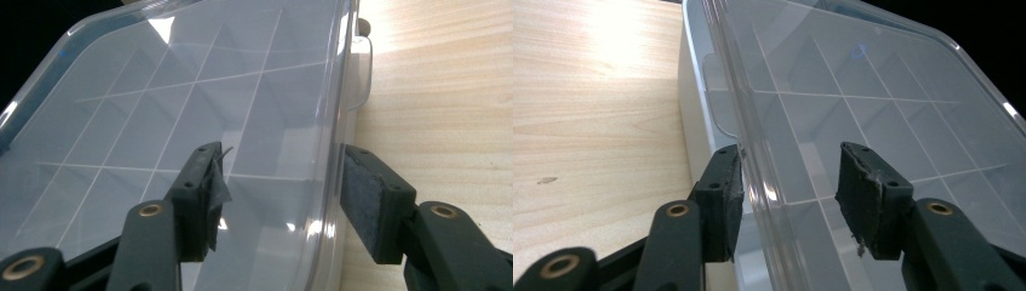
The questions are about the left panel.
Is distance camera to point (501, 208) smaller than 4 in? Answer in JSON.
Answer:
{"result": false}
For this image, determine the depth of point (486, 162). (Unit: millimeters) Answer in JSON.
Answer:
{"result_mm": 158}
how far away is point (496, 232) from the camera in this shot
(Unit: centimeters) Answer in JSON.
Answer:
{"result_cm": 14.0}
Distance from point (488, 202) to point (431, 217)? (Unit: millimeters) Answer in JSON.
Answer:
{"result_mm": 119}
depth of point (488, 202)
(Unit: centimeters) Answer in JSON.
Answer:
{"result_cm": 14.7}
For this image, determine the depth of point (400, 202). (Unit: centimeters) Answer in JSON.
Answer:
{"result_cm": 7.3}
